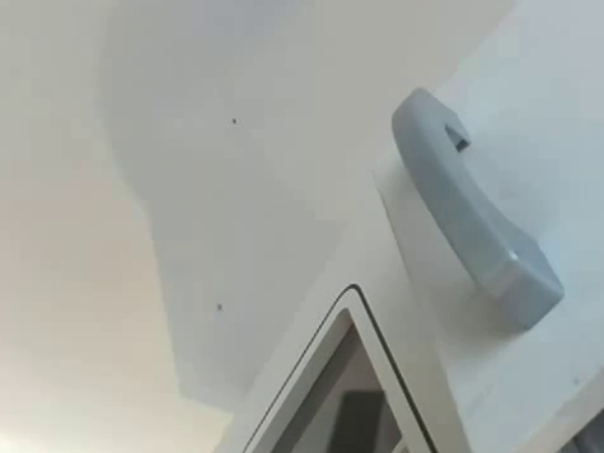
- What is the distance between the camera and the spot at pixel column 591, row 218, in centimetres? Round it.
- Looks like 21 centimetres.
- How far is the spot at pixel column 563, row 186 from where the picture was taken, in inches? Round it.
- Around 9 inches.
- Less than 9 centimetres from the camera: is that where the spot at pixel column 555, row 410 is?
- No
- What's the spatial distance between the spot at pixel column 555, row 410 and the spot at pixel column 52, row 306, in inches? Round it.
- Just about 17 inches.
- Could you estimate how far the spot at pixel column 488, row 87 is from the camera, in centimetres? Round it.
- 29 centimetres or so.
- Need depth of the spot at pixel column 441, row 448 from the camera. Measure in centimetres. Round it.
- 31 centimetres.
